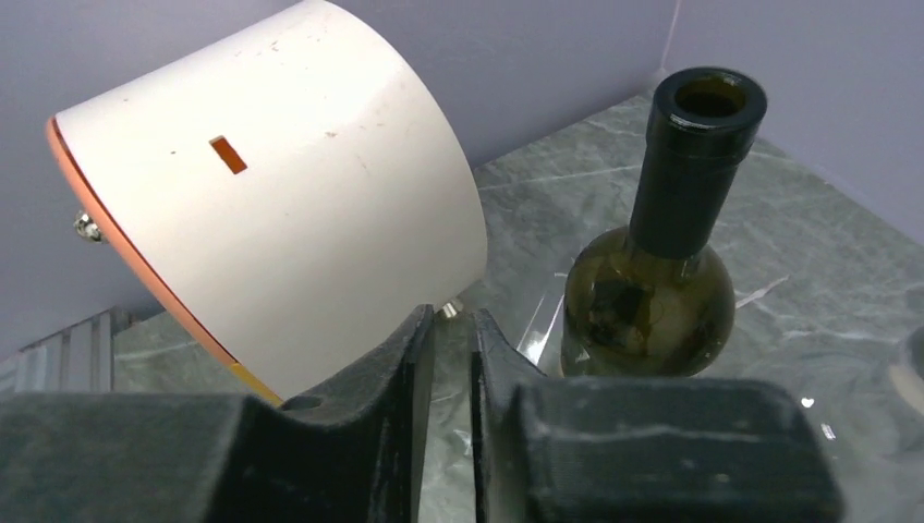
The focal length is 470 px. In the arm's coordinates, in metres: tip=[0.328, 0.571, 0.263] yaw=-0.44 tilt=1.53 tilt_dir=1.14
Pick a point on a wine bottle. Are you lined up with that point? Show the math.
Wine bottle: at (649, 294)
Going straight down, the gripper lands at: (506, 492)
Offset right in the image ≈ 0.072 m
Offset up in the image ≈ 0.026 m
Image right, in the arm's axes = (cos(yaw), sin(yaw)) = (cos(-0.44), sin(-0.44)) = (0.905, -0.426)
Image up, in the arm's axes = (-sin(yaw), cos(yaw)) = (0.426, 0.905)
Move = offset right × image right + offset up × image up = 0.072 × (0.905, -0.426) + 0.026 × (0.426, 0.905) = (0.076, -0.007) m
New position = tip + move = (0.328, 0.571) + (0.076, -0.007) = (0.404, 0.564) m
Length of the move = √(0.076² + (-0.007)²) = 0.076 m
Lined up (within 0.02 m)? 0.076 ≥ 0.02, so no
